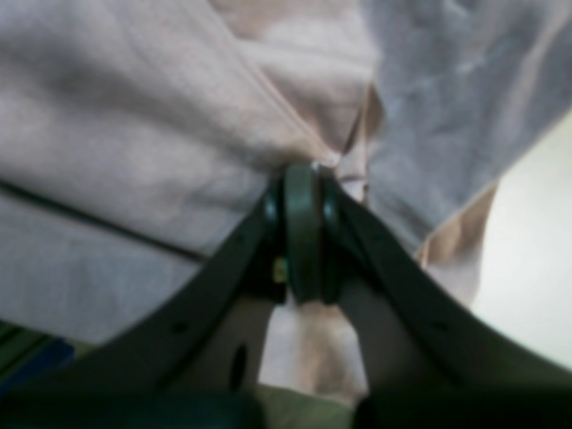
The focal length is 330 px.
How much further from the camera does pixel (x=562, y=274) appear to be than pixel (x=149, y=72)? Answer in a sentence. Measured from the camera, pixel (x=562, y=274) sits behind pixel (x=149, y=72) by 2 cm.
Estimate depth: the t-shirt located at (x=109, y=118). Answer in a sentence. The t-shirt located at (x=109, y=118) lies at roughly 12 cm from the camera.
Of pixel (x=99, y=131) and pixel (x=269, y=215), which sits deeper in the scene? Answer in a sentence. Of the pair pixel (x=99, y=131) and pixel (x=269, y=215), the one farther out is pixel (x=99, y=131).
